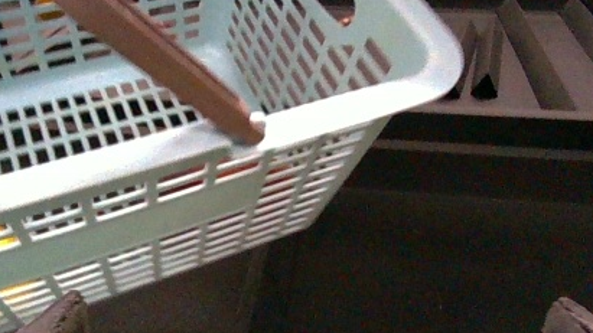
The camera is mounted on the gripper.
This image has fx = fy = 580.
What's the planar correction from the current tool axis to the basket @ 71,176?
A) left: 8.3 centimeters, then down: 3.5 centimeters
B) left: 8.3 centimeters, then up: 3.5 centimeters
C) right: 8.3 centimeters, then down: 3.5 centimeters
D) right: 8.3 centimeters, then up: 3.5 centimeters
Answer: A
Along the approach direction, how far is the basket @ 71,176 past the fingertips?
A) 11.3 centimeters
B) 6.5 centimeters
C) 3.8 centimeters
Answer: A
